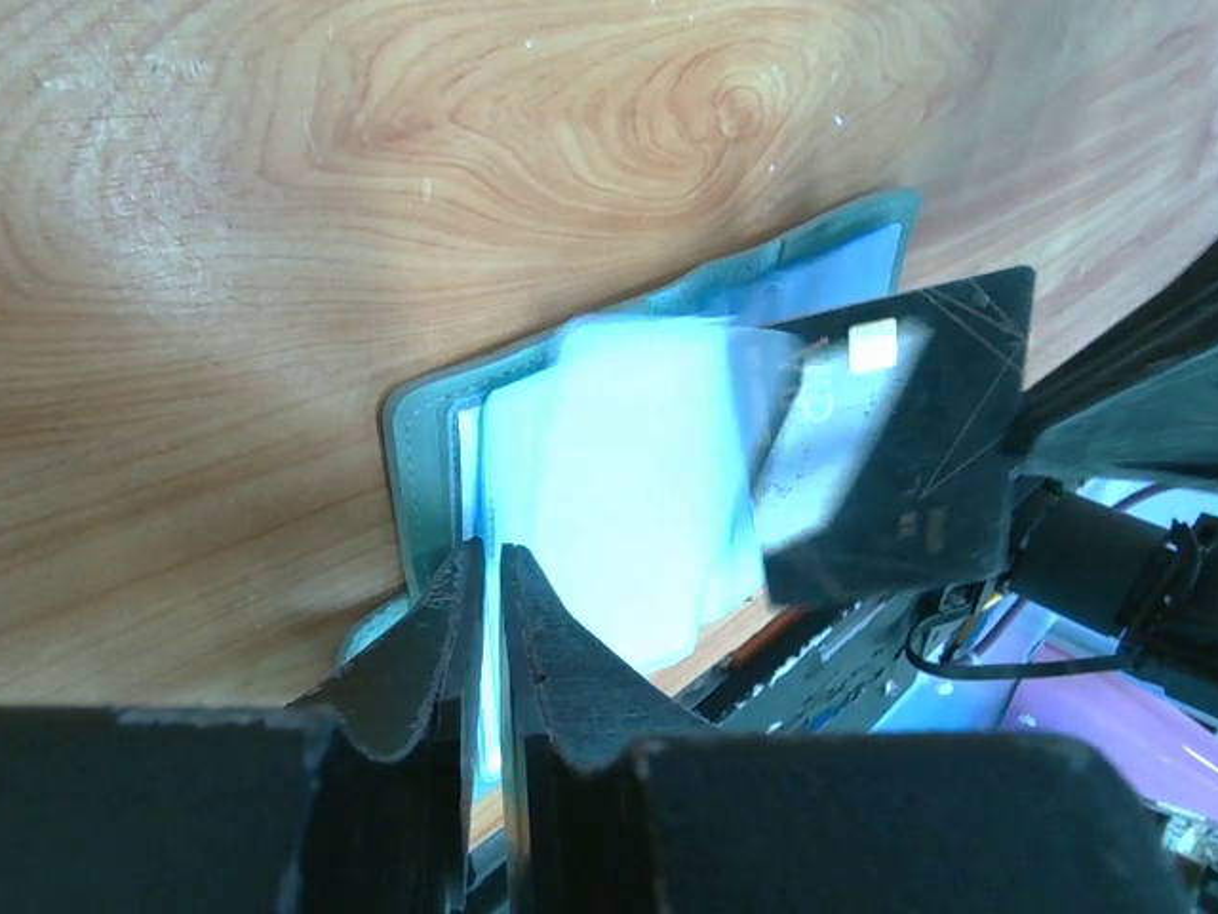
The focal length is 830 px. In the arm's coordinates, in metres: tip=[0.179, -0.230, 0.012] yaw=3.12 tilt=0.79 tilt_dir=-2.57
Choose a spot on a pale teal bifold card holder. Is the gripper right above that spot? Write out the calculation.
Pale teal bifold card holder: pixel (444, 391)
Going straight down, the gripper lands at: (461, 542)
Error right in the picture ≈ -0.005 m
Error up in the picture ≈ 0.032 m
Picture right, in the arm's axes = (cos(yaw), sin(yaw)) = (cos(3.12), sin(3.12)) = (-1.000, 0.022)
Picture up, in the arm's axes = (-sin(yaw), cos(yaw)) = (-0.022, -1.000)
Move = error right * picture right + error up * picture up = -0.005 * (-1.000, 0.022) + 0.032 * (-0.022, -1.000) = (0.004, -0.032) m
Goal = tip + move = (0.179, -0.230) + (0.004, -0.032) = (0.183, -0.262) m
Length of the move = sqrt(0.004^2 + (-0.032)^2) = 0.032 m
Lined up (within 0.02 m)? 0.032 >= 0.02, so no
